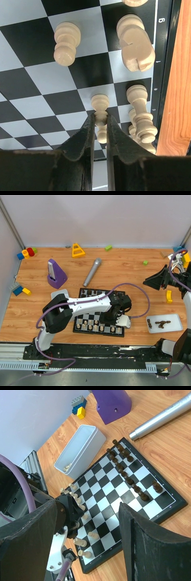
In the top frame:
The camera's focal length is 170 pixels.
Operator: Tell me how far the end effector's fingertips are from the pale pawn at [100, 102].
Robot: 13 mm
